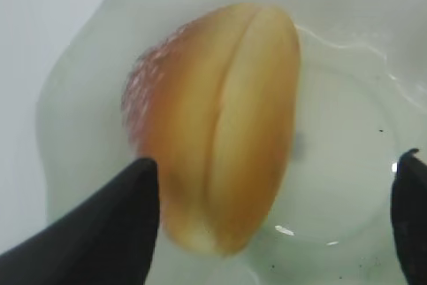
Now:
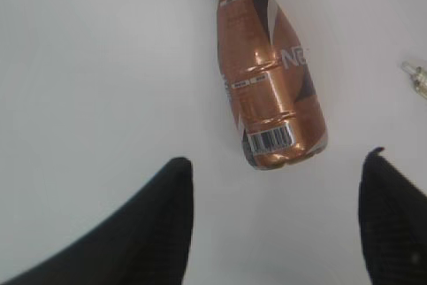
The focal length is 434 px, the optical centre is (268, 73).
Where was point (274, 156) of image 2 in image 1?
out of view
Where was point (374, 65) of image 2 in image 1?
out of view
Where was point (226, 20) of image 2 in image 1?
out of view
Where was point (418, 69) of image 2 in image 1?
out of view
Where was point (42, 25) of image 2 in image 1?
out of view
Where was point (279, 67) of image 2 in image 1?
out of view
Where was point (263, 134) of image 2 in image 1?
out of view
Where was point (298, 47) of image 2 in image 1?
out of view
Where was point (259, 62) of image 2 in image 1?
out of view
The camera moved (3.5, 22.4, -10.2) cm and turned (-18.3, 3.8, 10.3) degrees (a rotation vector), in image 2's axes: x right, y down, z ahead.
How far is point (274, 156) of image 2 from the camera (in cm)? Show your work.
Match in image 1: out of view, so can't triangulate
Depth ≈ 26.5 cm
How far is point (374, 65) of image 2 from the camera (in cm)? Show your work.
Match in image 1: out of view, so can't triangulate
Depth ≈ 32.7 cm
